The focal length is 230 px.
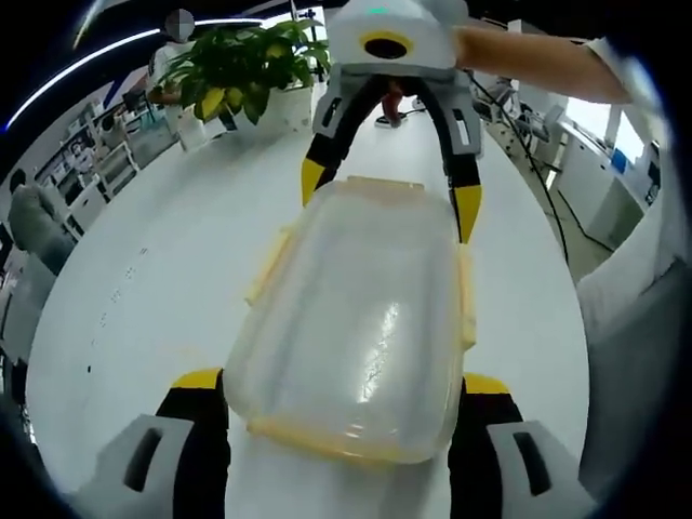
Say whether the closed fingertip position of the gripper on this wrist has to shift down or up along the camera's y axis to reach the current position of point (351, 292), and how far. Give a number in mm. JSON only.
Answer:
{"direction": "up", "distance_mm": 40}

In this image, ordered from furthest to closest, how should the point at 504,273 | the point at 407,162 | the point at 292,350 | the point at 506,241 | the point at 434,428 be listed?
the point at 407,162 → the point at 506,241 → the point at 504,273 → the point at 292,350 → the point at 434,428

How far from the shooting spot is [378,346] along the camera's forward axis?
3.46 inches

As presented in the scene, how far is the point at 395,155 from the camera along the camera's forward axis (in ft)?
1.153

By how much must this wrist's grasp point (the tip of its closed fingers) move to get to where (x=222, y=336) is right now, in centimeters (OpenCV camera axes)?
(-10.3, 1.0, 5.2)

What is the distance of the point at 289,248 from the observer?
122 millimetres

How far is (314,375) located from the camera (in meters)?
0.083

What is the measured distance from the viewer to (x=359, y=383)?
80 millimetres

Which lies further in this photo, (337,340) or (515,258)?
(515,258)

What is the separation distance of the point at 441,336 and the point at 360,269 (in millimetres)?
48

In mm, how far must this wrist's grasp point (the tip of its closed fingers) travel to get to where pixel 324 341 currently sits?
39

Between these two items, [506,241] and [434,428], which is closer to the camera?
[434,428]

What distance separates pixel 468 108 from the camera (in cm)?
10.8

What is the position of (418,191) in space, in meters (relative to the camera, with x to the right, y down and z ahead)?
(0.050, -0.050, 0.138)

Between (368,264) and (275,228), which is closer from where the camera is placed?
(368,264)

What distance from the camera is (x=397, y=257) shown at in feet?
0.360

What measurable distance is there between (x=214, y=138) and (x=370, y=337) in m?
0.781

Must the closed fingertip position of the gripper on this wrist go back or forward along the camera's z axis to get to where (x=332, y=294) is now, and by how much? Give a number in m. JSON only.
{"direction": "back", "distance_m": 0.021}

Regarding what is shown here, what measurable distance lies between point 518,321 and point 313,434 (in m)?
0.196

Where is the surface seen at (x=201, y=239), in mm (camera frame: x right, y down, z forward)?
(-183, -38, 257)

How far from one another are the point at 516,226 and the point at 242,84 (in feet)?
1.661

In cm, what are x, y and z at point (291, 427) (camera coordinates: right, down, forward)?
(-1.9, 6.2, 7.2)

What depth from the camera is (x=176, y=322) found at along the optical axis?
18.5 centimetres

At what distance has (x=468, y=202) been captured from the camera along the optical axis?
5.32 inches

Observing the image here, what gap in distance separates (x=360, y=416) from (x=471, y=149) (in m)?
0.163

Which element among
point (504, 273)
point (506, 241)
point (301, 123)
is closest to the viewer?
point (504, 273)

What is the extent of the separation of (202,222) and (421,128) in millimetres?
502
